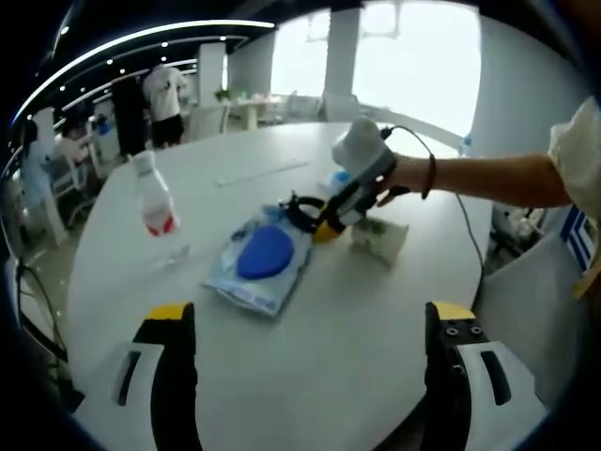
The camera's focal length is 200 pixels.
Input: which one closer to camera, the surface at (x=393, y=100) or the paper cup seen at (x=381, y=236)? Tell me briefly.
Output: Closer: the paper cup seen at (x=381, y=236)
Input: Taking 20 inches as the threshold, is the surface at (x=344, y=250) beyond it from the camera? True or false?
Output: False
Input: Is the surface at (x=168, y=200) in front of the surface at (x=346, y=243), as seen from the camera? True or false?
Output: True
